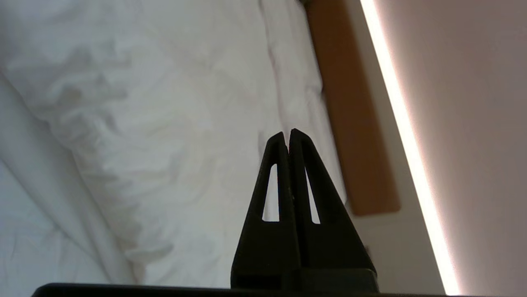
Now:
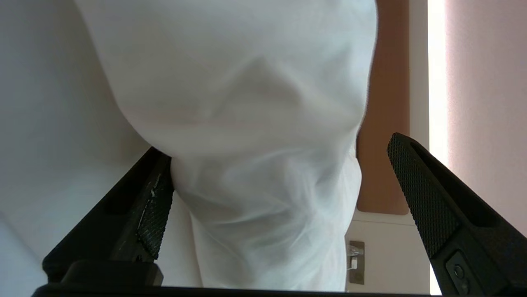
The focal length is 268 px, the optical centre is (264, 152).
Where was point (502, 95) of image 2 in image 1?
[446, 92]
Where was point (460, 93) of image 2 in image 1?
[410, 98]
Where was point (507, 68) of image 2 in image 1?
[443, 69]
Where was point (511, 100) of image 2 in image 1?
[455, 94]
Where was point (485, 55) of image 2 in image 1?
[421, 63]
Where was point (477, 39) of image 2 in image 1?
[411, 52]
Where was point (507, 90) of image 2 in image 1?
[449, 87]
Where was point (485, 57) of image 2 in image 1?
[422, 65]
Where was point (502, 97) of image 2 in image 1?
[447, 94]
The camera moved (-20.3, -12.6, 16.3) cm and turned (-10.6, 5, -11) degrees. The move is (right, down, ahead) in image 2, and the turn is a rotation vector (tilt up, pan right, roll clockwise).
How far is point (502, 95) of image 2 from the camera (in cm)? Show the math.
In image 1: (446, 92)
Lens distortion: small
Without the rotation = (446, 92) rotated by (10.6, -5, 11) degrees = (434, 77)
Disparity in x = 434 - 502 = -68 px
Pixels from centre = 434 - 264 = 170 px
Depth = (focal length * move right - pixels from centre * move ahead) / disparity = (268 * (-20.3) - 170 * 16.3) / (-68) = (-5440.4 - 2771) / (-68) = -8211.4 / (-68) = 120.8 cm
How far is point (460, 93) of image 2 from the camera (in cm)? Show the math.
In image 1: (410, 98)
Lens distortion: small
Without the rotation = (410, 98) rotated by (10.6, -5, 11) degrees = (399, 75)
Disparity in x = 399 - 460 = -61 px
Pixels from centre = 399 - 264 = 135 px
Depth = (focal length * move right - pixels from centre * move ahead) / disparity = (268 * (-20.3) - 135 * 16.3) / (-61) = (-5440.4 - 2200.5) / (-61) = -7640.9 / (-61) = 125.3 cm
